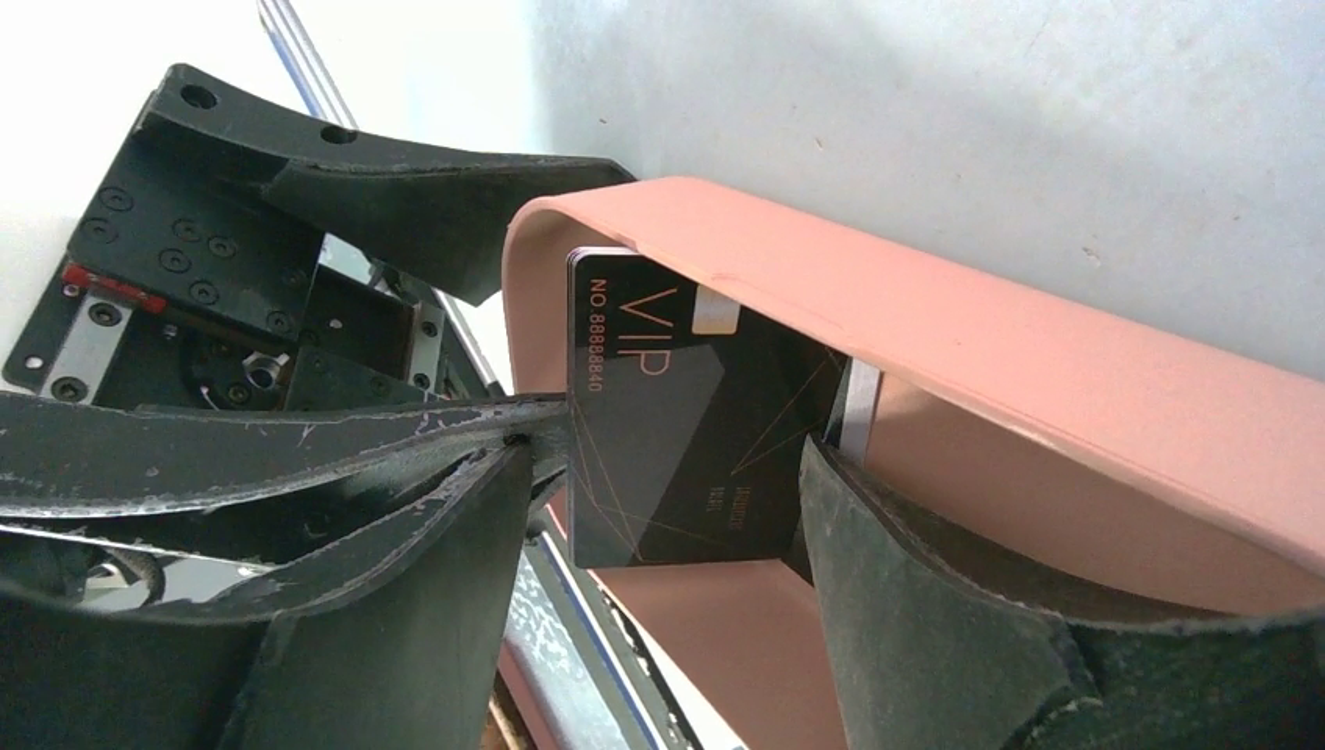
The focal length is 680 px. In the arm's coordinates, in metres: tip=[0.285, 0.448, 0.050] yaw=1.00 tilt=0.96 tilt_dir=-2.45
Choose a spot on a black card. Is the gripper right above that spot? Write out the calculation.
Black card: pixel (688, 422)
Spot straight below the gripper: (660, 451)
Gap right in the image ≈ 0.006 m
Gap up in the image ≈ 0.011 m
Image right, in the arm's axes = (cos(yaw), sin(yaw)) = (cos(1.00), sin(1.00)) = (0.540, 0.841)
Image up, in the arm's axes = (-sin(yaw), cos(yaw)) = (-0.841, 0.540)
Move = gap right × image right + gap up × image up = 0.006 × (0.540, 0.841) + 0.011 × (-0.841, 0.540) = (-0.006, 0.011) m
Goal = tip + move = (0.285, 0.448) + (-0.006, 0.011) = (0.279, 0.459) m
Length of the move = √((-0.006)² + 0.011²) = 0.013 m
Lined up (within 0.02 m)? 0.013 < 0.02, so yes
